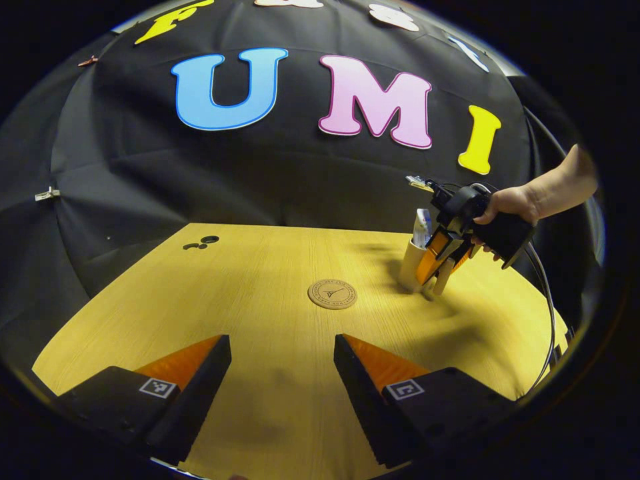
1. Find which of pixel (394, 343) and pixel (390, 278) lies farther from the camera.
Pixel (390, 278)
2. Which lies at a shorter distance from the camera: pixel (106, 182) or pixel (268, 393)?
Pixel (268, 393)
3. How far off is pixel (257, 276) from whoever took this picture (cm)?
Approx. 39.8 centimetres
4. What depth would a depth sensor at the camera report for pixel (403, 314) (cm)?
Approx. 32.8 centimetres
